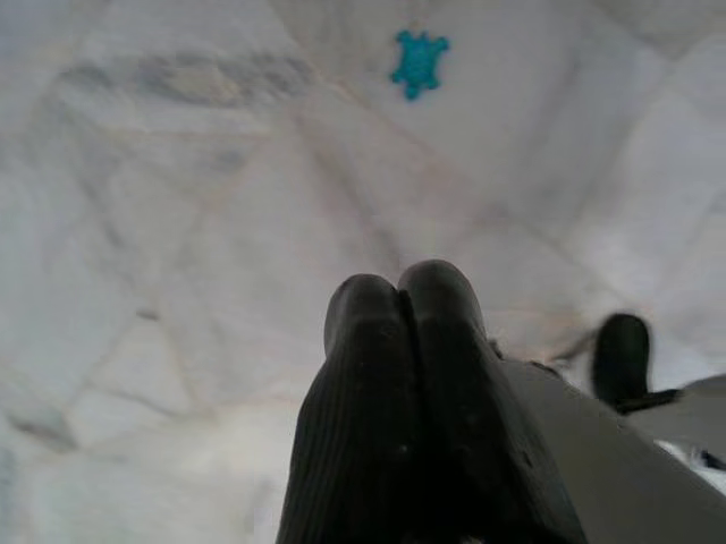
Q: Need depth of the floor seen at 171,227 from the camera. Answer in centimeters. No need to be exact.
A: Looking through the camera, the floor seen at 171,227 is about 66cm away.
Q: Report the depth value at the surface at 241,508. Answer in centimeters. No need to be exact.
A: The camera depth at the surface at 241,508 is 66cm.
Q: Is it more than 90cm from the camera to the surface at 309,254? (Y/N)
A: N
